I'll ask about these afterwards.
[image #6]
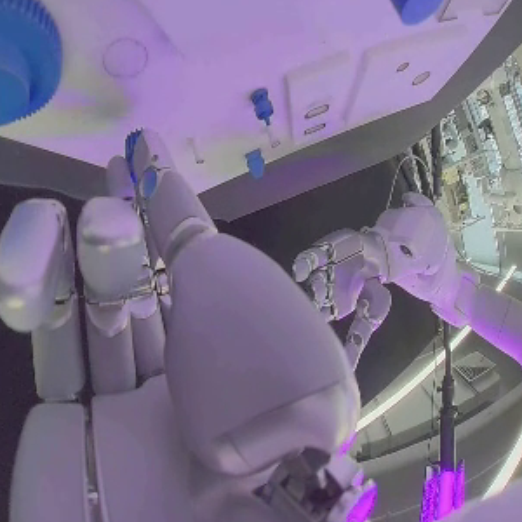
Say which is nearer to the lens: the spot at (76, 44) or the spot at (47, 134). The spot at (76, 44)
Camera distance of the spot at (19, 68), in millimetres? About 39 millimetres
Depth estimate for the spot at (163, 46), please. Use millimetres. About 86 millimetres
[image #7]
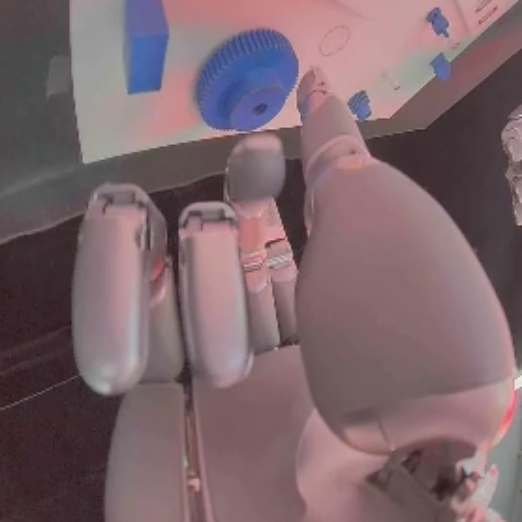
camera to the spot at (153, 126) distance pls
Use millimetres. About 133 millimetres
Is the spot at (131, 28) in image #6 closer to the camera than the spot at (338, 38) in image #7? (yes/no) Yes
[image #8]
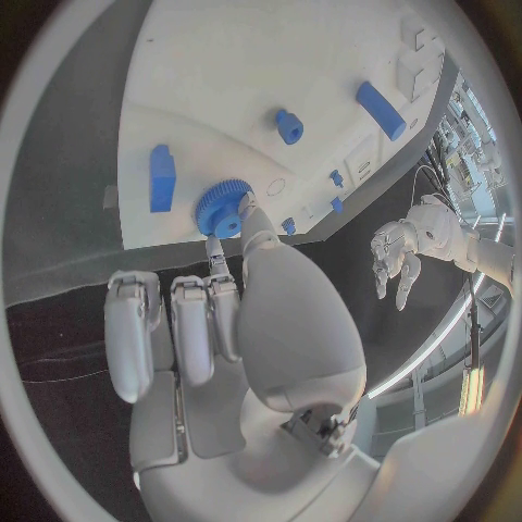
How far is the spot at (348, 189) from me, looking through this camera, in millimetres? About 262 millimetres
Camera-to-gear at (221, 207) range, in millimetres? About 116 millimetres
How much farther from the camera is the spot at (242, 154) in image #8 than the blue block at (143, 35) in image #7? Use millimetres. 39 millimetres
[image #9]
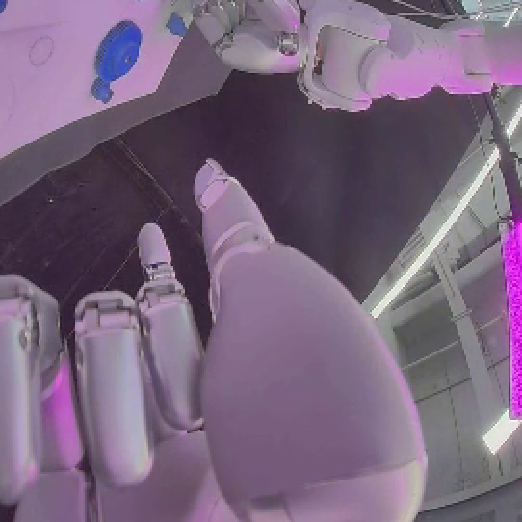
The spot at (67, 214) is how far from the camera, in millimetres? About 634 millimetres
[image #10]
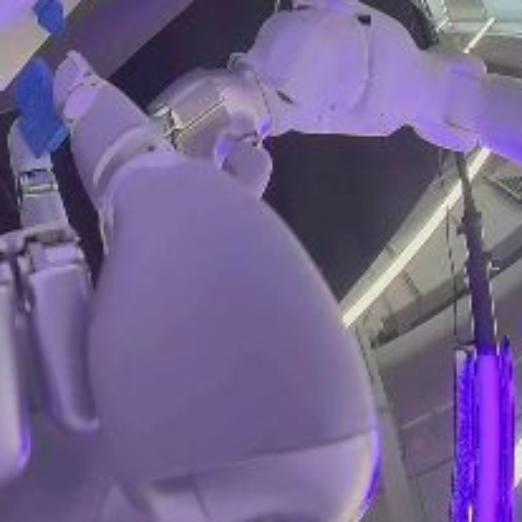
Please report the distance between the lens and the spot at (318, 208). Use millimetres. About 1258 millimetres
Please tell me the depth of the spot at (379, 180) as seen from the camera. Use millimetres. About 1387 millimetres
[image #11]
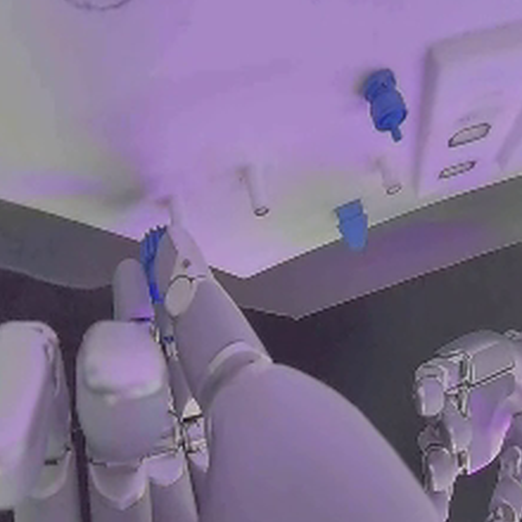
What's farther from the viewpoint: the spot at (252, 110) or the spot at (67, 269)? The spot at (67, 269)
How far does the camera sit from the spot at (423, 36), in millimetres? About 102 millimetres
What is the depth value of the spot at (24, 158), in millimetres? About 97 millimetres
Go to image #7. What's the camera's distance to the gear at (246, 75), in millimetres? About 109 millimetres
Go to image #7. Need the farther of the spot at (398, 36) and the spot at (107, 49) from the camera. The spot at (398, 36)
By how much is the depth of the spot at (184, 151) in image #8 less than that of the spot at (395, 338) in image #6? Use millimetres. 1249 millimetres
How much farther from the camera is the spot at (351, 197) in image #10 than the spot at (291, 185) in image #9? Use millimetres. 259 millimetres
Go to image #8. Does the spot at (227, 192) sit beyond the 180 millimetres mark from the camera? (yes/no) No
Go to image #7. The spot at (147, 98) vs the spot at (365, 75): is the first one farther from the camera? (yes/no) No
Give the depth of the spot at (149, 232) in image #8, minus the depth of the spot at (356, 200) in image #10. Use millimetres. -1234 millimetres
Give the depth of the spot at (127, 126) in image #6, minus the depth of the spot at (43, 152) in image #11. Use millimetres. 30 millimetres
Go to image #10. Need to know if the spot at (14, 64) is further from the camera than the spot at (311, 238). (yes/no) No
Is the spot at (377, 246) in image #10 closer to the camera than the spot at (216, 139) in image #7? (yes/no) No
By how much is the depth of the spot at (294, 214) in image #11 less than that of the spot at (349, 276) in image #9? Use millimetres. 1014 millimetres
